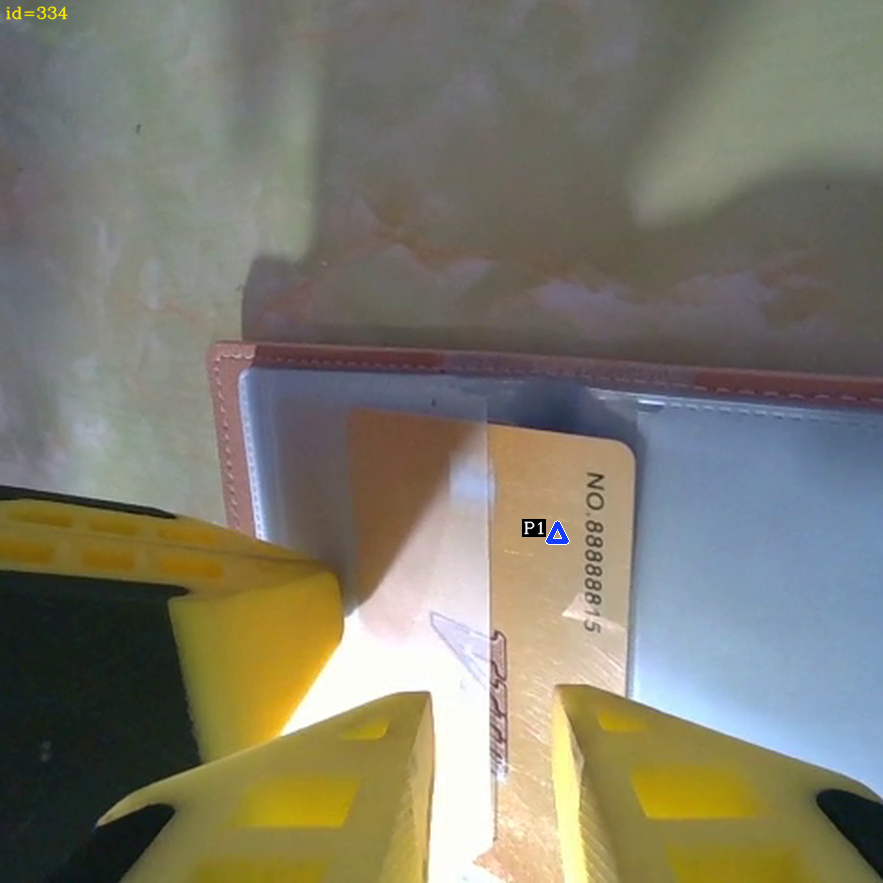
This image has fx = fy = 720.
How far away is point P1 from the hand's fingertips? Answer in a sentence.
Point P1 sits 3.0 centimetres from the gripper's fingertips.

